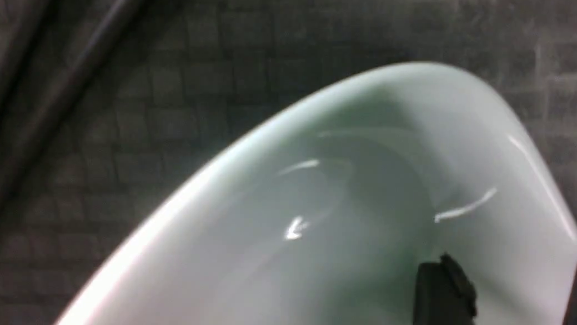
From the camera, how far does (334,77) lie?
12.3 centimetres

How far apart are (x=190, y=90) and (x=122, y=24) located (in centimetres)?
2.3

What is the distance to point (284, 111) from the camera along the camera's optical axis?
120 mm

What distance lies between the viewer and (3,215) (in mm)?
148

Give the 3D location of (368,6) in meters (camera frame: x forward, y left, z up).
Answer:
(0.117, -0.019, 0.036)

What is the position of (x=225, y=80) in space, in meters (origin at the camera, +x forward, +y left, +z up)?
(0.128, 0.016, 0.021)

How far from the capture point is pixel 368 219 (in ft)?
0.406

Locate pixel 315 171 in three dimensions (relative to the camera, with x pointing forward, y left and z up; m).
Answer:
(0.120, -0.006, -0.002)

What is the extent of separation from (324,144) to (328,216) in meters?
0.018

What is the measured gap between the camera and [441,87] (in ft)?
0.377

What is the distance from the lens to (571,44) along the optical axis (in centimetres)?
11.1

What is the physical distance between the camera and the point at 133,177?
13.8 centimetres

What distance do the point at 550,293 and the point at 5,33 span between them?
152mm

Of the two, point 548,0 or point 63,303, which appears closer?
point 548,0

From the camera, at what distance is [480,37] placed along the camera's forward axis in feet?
0.374

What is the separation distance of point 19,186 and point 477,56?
0.125 metres

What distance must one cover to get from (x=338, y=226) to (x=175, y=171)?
4.6cm

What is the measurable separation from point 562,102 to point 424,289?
5.6 centimetres

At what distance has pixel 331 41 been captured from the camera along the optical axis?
4.76 inches
